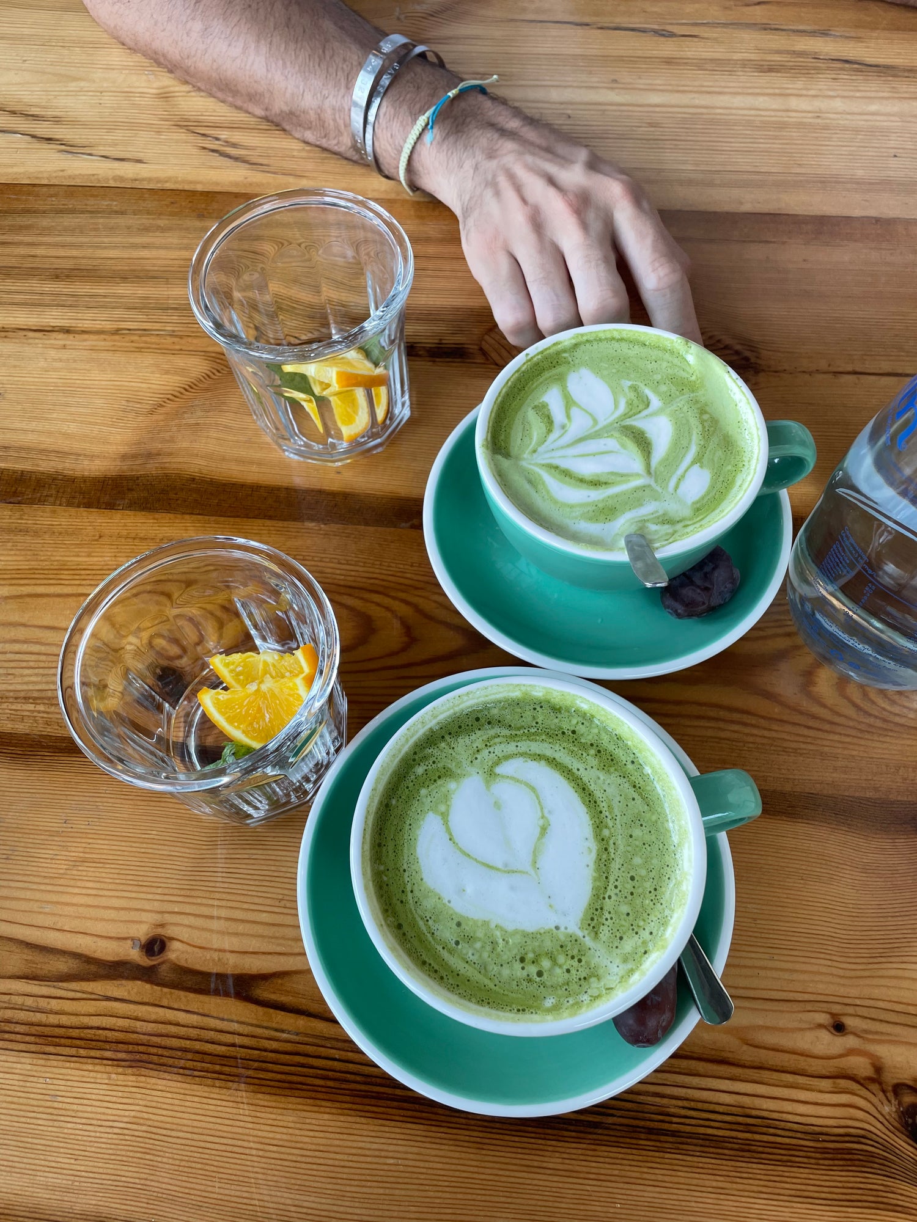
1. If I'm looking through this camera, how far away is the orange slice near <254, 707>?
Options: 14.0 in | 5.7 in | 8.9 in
14.0 in
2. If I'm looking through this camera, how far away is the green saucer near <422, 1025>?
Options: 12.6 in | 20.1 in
12.6 in
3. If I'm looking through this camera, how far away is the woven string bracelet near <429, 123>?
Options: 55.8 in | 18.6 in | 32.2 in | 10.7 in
18.6 in
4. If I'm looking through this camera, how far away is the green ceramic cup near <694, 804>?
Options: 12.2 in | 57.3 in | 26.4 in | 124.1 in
12.2 in
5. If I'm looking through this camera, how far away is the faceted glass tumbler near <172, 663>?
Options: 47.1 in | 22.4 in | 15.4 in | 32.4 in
15.4 in
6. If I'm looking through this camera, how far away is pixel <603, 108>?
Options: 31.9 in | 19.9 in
19.9 in
